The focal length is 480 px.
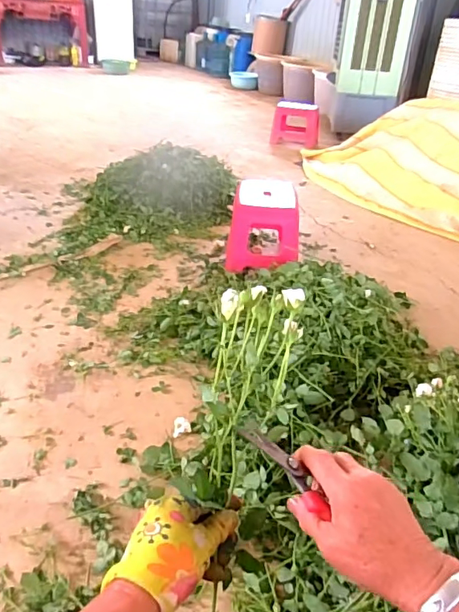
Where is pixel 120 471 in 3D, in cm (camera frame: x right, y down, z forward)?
(-22.0, 33.4, 98.6)

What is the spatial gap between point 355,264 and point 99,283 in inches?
36.97

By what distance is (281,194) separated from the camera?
1683mm

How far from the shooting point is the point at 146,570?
365mm

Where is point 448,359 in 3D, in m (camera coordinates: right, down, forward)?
(0.595, 0.144, 1.299)

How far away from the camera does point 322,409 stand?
3.691ft

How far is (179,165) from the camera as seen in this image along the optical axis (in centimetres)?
209.6

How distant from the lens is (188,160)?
6.978 ft

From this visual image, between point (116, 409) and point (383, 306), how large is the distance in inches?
32.42

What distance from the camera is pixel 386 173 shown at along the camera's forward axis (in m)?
2.550

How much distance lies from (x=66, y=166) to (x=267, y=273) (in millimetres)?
1751

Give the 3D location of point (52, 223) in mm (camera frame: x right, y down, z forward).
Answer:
(-729, -340, 1997)

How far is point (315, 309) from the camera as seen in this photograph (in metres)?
1.238

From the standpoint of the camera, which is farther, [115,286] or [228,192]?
[228,192]

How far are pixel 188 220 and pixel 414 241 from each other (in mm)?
968

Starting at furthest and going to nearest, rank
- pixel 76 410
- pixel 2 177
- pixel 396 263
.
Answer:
pixel 2 177 > pixel 396 263 > pixel 76 410

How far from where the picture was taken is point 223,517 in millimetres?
440

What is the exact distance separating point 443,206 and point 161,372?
5.627 ft

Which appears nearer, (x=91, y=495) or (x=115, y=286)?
(x=91, y=495)

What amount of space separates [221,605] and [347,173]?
2374 millimetres

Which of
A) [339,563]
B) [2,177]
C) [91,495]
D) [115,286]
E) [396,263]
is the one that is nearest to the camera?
[339,563]

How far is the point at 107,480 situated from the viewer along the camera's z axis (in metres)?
0.972

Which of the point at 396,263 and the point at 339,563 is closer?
the point at 339,563
